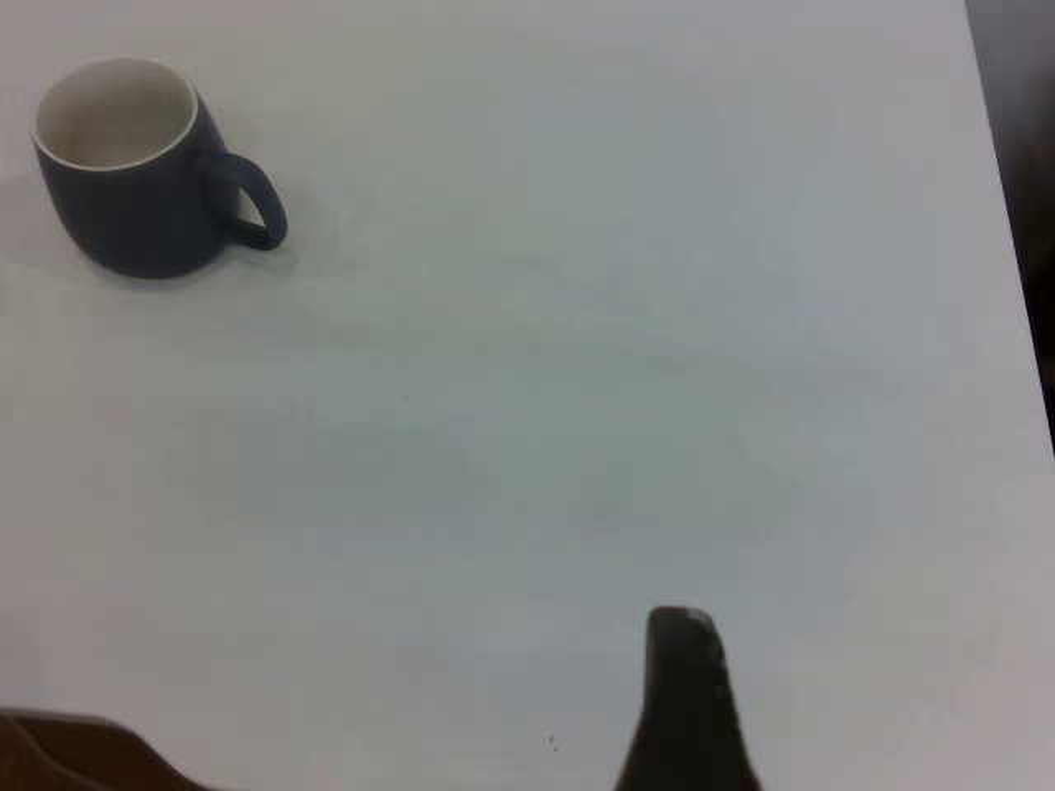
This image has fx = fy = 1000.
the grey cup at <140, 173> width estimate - 9.0 centimetres
